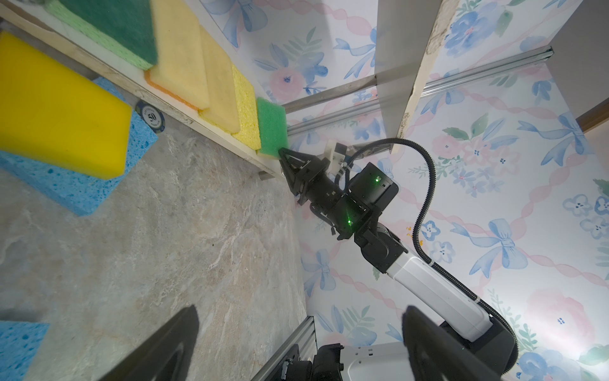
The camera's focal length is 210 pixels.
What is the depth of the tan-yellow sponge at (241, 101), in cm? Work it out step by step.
Real span ≈ 12.8 cm
Endpoints: (238, 70), (247, 145)
Span in pixels = √((247 − 238)² + (145 − 70)²) = 76 px
Depth = focal length × real span ÷ span in pixels = 210 × 12.8 ÷ 76 = 35.4 cm
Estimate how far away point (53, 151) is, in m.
0.160
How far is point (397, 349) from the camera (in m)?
0.425
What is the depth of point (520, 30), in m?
0.659
